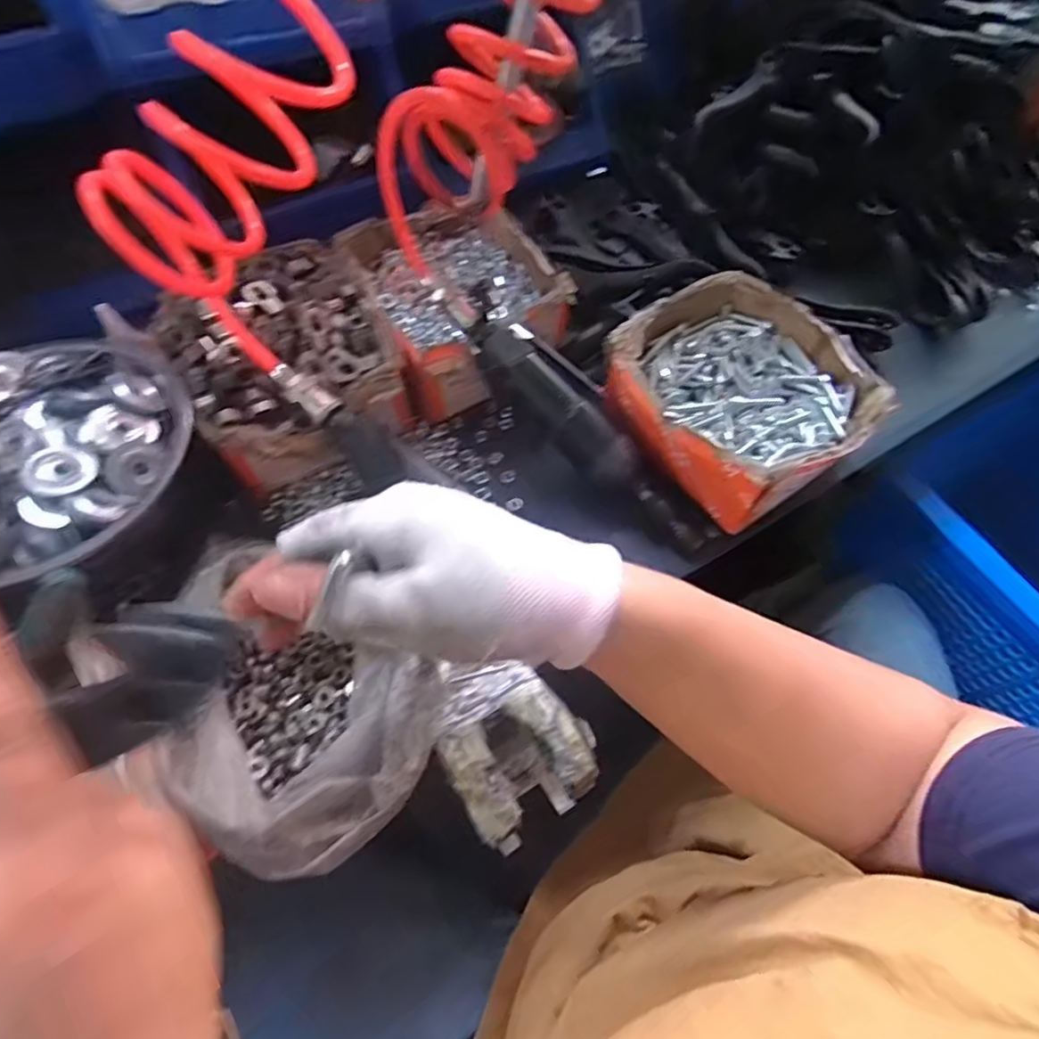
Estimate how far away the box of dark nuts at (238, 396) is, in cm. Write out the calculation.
Edge pixels: (243, 267), (334, 462)
Actual size ≈ 16.0 cm
Size in the image = √((334 − 243)² + (462 − 267)²) = 215 px
Focal length ≈ 610 px
Depth = focal length × actual size ÷ size in the image = 610 × 16.0 ÷ 215 = 45.4 cm
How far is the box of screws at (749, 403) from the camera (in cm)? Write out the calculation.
Edge pixels: (654, 302), (817, 478)
Actual size ≈ 17.6 cm
Size in the image = √((817 − 654)² + (478 − 302)²) = 240 px
Depth = focal length × actual size ÷ size in the image = 610 × 17.6 ÷ 240 = 44.7 cm
